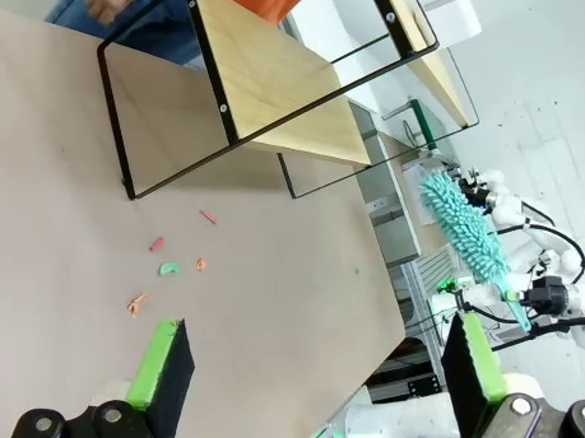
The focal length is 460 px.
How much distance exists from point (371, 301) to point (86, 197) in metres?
0.83

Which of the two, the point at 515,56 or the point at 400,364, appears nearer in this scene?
the point at 400,364

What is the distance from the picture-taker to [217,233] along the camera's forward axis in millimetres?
691

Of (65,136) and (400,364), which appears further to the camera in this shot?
(400,364)

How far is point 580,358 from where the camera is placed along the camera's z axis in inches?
89.85

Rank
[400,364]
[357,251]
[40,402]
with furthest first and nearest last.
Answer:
1. [400,364]
2. [357,251]
3. [40,402]

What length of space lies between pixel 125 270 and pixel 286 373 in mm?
331

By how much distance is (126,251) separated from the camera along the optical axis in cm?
50.6

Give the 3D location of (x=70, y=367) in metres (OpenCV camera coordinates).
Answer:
(-0.205, 0.139, 0.379)

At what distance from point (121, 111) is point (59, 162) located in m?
0.15

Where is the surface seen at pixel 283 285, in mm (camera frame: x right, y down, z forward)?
(-15, 119, 814)

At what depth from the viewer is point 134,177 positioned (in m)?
0.56

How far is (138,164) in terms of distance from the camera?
579 mm

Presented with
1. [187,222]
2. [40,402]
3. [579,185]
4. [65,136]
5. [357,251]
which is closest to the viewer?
[40,402]

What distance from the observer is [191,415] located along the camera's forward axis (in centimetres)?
48.9

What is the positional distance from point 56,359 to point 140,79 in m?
0.45

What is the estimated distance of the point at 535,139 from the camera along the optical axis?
279.7cm

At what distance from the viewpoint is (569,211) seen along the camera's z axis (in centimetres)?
266.6

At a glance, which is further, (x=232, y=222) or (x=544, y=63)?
(x=544, y=63)

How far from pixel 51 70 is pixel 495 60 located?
10.405 ft

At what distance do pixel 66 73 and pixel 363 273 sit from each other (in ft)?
2.73

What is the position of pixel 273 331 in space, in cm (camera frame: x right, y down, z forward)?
(-3.0, 18.1, 72.1)

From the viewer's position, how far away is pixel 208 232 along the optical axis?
66.9 centimetres
